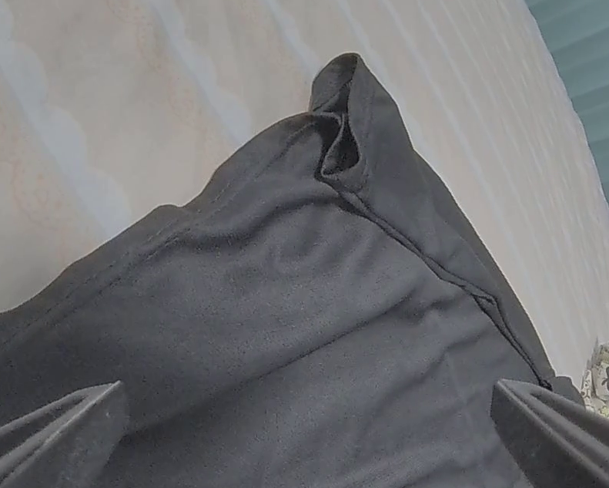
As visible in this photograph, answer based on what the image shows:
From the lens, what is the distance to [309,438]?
0.601 ft

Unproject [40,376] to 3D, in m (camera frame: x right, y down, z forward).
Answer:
(-0.082, 0.043, 0.110)

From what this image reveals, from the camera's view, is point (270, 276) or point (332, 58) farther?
point (332, 58)

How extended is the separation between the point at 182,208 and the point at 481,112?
15.35 inches

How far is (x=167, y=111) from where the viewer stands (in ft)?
0.531

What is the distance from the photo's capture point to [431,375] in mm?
258

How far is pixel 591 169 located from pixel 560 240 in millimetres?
684

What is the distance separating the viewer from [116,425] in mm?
96

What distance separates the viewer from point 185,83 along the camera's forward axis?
17.0 centimetres

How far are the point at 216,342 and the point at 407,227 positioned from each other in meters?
0.150

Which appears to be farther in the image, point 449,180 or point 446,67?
point 446,67

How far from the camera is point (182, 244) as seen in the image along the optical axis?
0.154 meters

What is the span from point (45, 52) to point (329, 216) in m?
0.154

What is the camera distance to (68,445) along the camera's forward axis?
73 millimetres

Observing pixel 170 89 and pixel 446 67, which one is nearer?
pixel 170 89

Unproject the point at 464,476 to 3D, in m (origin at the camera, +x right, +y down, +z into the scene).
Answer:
(0.119, 0.178, 0.270)

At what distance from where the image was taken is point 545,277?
0.484 m

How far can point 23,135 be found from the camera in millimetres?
121

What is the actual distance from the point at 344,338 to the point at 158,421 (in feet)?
0.343

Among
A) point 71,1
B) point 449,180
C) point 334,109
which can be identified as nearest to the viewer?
point 71,1

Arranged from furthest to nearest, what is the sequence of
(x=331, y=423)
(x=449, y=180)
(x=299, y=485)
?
(x=449, y=180)
(x=331, y=423)
(x=299, y=485)

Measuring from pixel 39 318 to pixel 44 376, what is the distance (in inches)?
0.73

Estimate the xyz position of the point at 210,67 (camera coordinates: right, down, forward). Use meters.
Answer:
(-0.046, -0.085, 0.180)
